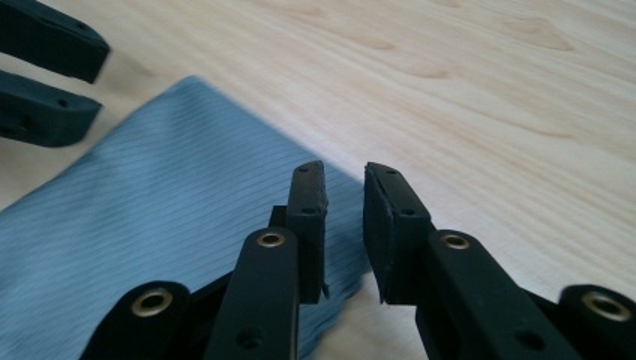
How far is pixel (612,285) from pixel (390,176)?
1) 10.3cm
2) 6.6cm
1
Report the depth value at pixel (555,281).
1) 23.1cm
2) 6.2cm
3) 12.0cm
3
which is deeper pixel (477,111) or pixel (612,285)
1) pixel (477,111)
2) pixel (612,285)
1
Answer this for the image: pixel (404,270) closer to the camera than pixel (203,65)?
1) No
2) Yes
2
What depth would a depth sensor at the camera report for pixel (153,87)?
1) 29.7cm
2) 16.5cm
2
